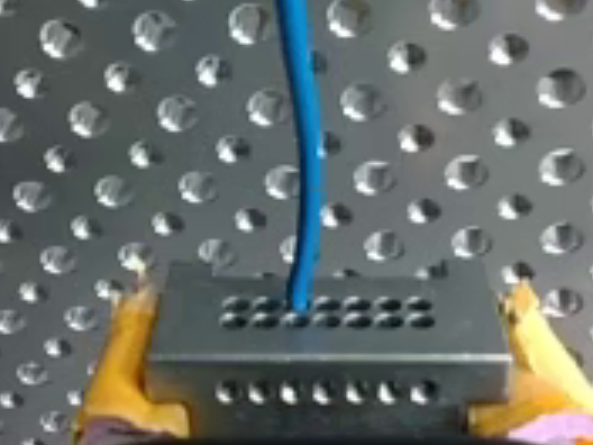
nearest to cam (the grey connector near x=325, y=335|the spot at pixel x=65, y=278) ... grey connector near x=325, y=335
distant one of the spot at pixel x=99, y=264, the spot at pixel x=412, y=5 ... spot at pixel x=99, y=264
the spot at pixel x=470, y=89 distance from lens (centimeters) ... 21
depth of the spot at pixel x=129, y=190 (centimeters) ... 23
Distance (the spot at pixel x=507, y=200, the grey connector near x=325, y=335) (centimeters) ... 12
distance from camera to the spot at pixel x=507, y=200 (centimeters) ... 23
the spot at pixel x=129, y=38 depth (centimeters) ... 21
